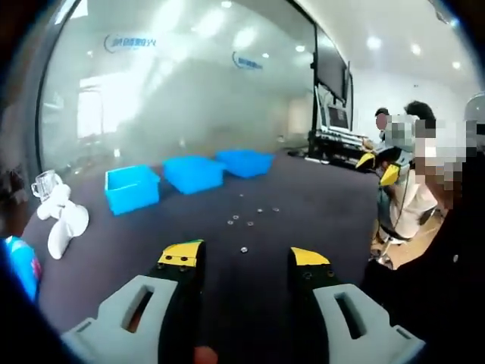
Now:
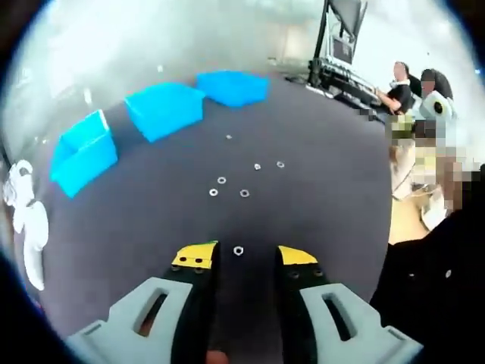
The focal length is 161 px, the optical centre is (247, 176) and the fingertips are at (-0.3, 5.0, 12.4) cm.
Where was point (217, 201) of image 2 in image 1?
[232, 229]
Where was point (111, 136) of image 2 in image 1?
[157, 182]
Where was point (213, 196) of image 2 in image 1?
[229, 225]
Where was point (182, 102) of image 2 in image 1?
[206, 168]
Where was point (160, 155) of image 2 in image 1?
[190, 203]
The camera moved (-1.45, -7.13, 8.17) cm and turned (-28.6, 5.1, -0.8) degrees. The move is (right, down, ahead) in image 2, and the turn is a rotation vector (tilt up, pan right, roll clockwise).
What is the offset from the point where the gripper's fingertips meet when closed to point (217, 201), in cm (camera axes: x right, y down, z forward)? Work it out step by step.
In image 1: (232, 229)
Lens distortion: small
Without the rotation = (232, 229) rotated by (28.6, -5.1, 0.8) degrees = (218, 146)
Parallax in y = 146 − 201 = -55 px
Pixels from centre = 146 − 176 = -30 px
Depth = (focal length × move down − pixels from centre × move ahead) / parallax = (161 × (-7.13) − (-30) × 8.17) / (-55) = (-1147.93 − (-245.1)) / (-55) = -902.83 / (-55) = 16.4 cm
Right of the camera = (x − centre x) × depth / focal length = (217 − 247) × 16.4 / 161 = -3.1 cm
Down from the camera = (y − centre y) × depth / focal length = (201 − 176) × 16.4 / 161 = 2.5 cm
Offset = (right, down, depth) − fingertips = (-3.1, 2.5, 16.4) − (-0.3, 5.0, 12.4) = (-2.8, -2.5, 4.0) cm
Between the fingers? no
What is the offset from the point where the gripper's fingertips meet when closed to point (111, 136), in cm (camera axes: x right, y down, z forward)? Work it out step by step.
In image 1: (157, 182)
Lens distortion: too large to triangulate
Estimated depth ≈ 17.2 cm
Right of the camera ≈ -20.5 cm
Down from the camera ≈ -6.1 cm
Offset = (right, down, depth) − fingertips = (-20.5, -6.1, 17.2) − (-0.3, 5.0, 12.4) = (-20.2, -11.1, 4.8) cm
Between the fingers? no
